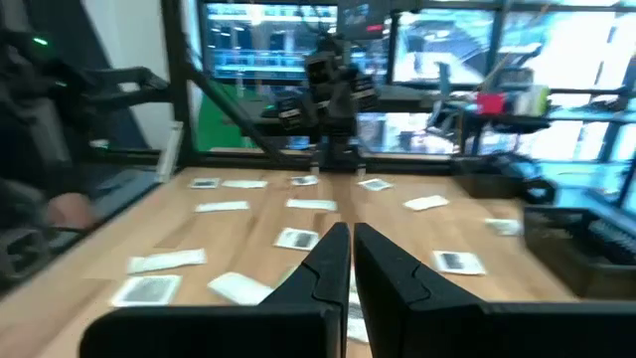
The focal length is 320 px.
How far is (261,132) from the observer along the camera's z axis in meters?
0.72

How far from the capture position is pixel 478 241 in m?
0.47

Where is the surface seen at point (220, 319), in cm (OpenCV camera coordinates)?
(-1.1, 1.5, 3.5)

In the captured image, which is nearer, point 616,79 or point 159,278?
point 159,278

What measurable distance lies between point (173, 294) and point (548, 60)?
2.90 m

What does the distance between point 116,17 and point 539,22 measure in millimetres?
2766

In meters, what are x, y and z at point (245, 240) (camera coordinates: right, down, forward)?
(-0.110, 0.086, 0.456)

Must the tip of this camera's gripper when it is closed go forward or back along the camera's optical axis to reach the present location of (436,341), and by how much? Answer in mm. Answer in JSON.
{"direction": "back", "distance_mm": 63}

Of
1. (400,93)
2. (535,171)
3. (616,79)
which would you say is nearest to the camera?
(535,171)

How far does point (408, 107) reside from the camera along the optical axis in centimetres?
101.6

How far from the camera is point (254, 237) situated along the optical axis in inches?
18.32

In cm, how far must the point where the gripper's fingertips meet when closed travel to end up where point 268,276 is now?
29.7

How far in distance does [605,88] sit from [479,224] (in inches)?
108.42

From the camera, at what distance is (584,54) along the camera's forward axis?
2.36 meters

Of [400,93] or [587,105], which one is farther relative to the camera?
[587,105]

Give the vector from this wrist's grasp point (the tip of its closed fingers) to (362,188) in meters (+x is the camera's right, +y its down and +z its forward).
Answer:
(0.067, 0.000, 0.542)

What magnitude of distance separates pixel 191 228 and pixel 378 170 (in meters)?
0.43

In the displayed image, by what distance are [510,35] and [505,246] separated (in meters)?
2.39

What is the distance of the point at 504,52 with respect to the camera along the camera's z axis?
2210mm

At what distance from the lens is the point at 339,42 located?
0.62 m

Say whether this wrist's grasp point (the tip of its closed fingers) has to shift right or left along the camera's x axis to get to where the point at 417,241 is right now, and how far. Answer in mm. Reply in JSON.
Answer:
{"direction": "right", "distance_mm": 125}

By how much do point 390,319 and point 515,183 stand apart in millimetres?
651

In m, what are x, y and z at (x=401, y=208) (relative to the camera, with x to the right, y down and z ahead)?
(0.138, 0.051, 0.570)

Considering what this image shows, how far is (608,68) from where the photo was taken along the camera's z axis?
2362mm

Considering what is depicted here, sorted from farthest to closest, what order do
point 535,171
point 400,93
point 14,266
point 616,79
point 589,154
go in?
point 589,154
point 616,79
point 400,93
point 535,171
point 14,266

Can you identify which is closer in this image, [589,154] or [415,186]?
[415,186]

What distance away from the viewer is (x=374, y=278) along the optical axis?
0.254ft
